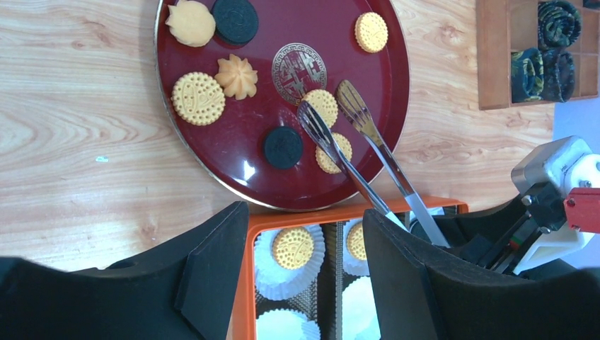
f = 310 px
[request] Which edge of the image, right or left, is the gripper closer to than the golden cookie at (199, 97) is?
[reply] Right
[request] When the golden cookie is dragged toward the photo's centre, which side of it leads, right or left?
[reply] Right
